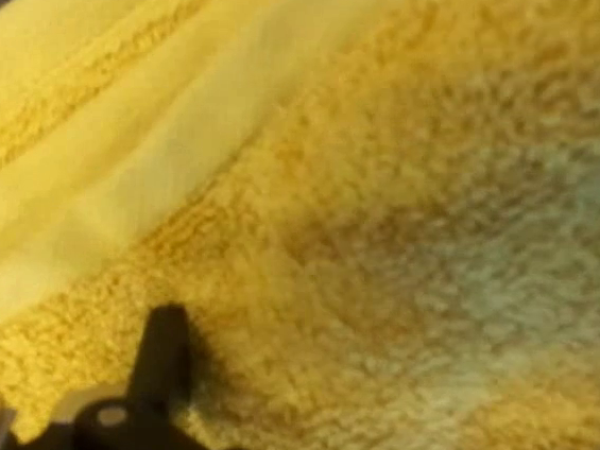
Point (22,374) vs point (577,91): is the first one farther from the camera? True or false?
True.
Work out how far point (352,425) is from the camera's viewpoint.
Around 0.149m.
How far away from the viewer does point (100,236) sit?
Around 0.150m.
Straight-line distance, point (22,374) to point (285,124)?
Around 0.080m.
